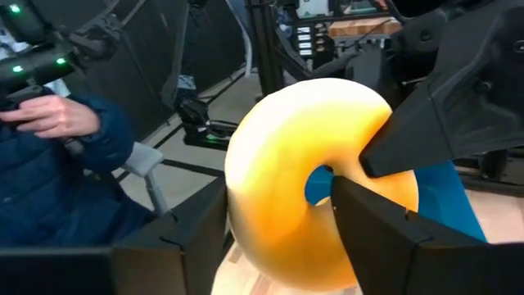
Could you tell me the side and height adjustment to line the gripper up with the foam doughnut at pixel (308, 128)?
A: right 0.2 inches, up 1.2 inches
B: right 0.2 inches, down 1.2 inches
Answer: A
